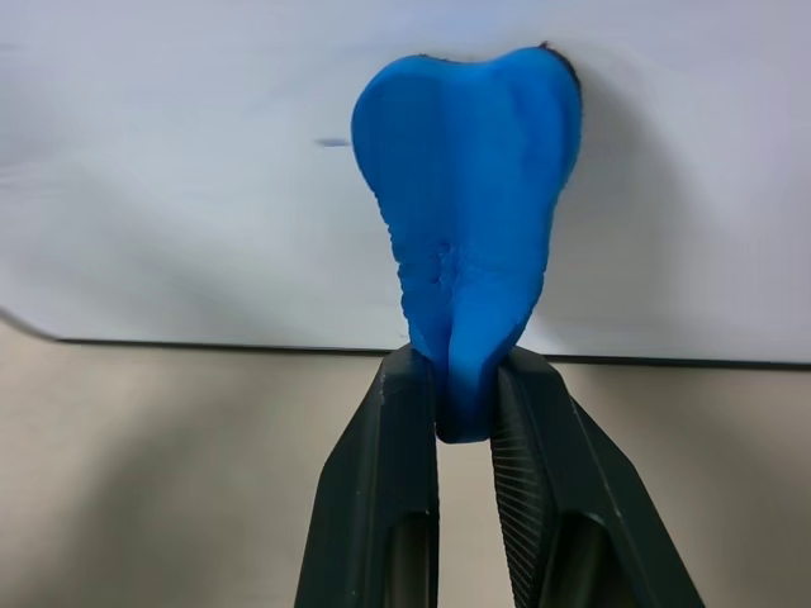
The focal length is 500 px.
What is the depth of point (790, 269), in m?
0.11
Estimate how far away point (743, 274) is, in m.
0.11
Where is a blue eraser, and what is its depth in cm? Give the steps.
Location: (465, 146)
Edge pixels: (462, 64), (489, 434)
Apparent size = √((489 − 462)² + (434 − 64)²) = 371 px
Real size ≈ 6.1 cm
Distance from the camera = focal length × real size ÷ apparent size = 500 × 6.1 ÷ 371 = 8.2 cm
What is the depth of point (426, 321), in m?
0.09
